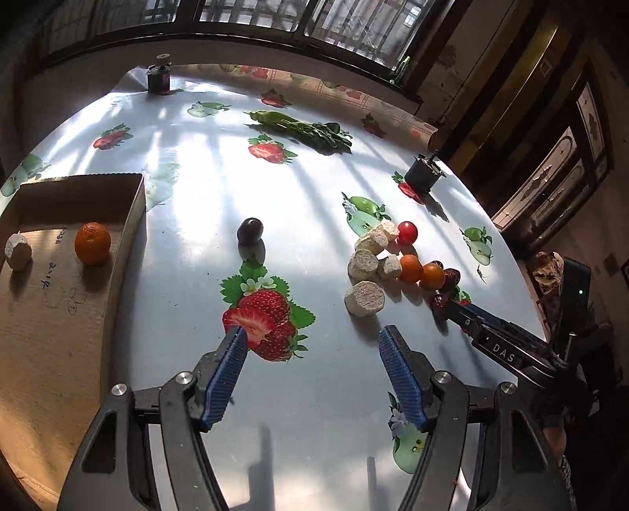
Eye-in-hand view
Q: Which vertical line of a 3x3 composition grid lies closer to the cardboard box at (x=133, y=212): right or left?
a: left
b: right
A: a
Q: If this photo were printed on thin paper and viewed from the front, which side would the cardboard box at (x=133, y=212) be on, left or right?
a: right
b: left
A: b
